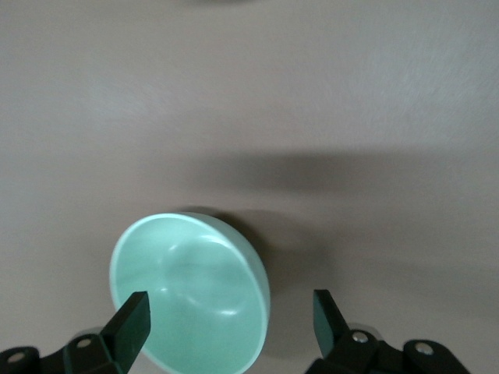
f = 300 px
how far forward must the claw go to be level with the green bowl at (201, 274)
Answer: Roughly 100 millimeters.
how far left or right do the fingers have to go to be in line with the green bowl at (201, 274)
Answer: 32 millimeters to the left.
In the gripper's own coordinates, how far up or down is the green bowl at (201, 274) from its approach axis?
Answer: 28 millimeters down.
